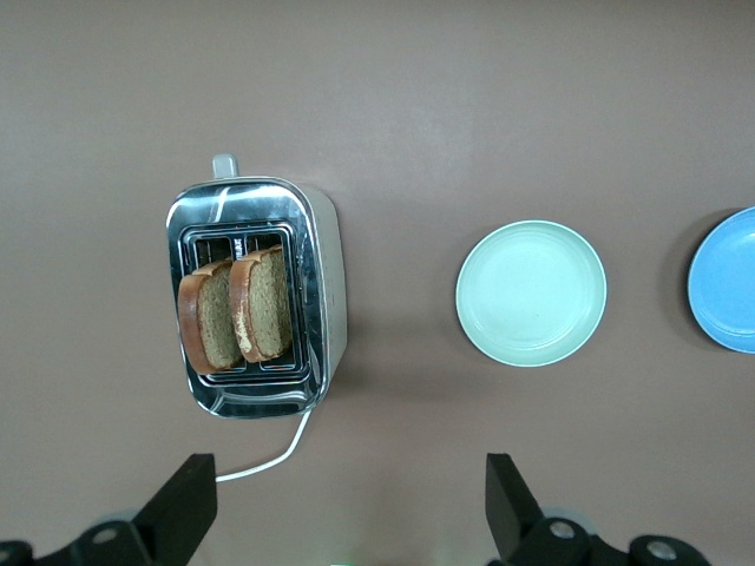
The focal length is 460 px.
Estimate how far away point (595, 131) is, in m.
0.583
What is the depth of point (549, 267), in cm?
61.0
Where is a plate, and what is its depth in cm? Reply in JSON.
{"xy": [531, 285], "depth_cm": 61.6}
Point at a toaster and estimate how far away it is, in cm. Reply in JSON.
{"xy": [227, 217], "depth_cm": 44.3}
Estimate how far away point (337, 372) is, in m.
0.656
